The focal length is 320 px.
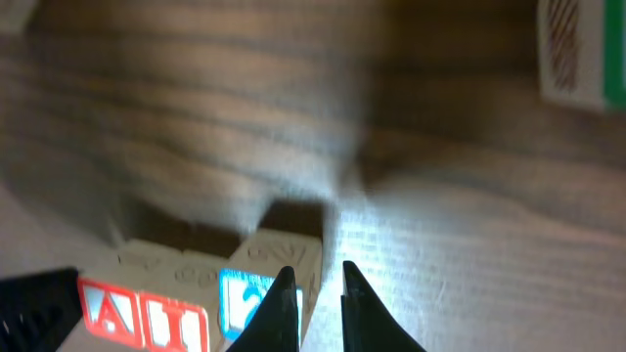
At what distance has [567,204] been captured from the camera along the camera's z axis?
0.101 m

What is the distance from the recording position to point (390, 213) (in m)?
0.117

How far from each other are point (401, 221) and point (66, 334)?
14.3 centimetres

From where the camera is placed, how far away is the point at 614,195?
0.319 feet

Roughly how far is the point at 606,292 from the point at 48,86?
23.2cm

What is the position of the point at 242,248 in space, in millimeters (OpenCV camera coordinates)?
(-25, 28, 119)

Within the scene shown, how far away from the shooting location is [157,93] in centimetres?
12.6

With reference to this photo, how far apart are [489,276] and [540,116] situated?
0.058 meters

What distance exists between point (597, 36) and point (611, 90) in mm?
12

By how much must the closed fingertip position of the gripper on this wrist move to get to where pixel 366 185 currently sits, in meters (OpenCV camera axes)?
(0.021, -0.031, 0.021)

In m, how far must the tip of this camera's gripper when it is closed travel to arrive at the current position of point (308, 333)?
0.062

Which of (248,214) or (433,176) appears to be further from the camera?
(248,214)

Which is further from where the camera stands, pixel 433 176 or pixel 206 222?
pixel 206 222

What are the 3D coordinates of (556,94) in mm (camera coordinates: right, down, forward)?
(67, -22, 85)

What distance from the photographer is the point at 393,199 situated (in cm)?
11.5

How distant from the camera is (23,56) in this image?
0.450ft

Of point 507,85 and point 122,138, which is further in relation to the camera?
point 122,138

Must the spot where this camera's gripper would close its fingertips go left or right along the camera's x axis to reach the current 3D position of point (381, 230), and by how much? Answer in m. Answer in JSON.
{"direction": "right", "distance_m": 0.027}

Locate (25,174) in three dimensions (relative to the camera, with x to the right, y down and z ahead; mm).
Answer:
(-144, 0, 159)

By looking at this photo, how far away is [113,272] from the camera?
130 mm

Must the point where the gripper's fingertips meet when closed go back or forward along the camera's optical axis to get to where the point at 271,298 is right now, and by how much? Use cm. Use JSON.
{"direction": "back", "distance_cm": 2.1}

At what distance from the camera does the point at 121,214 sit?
15.1cm

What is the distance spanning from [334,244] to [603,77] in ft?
0.307

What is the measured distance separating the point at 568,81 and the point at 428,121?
0.121 feet

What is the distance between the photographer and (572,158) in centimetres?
9.7
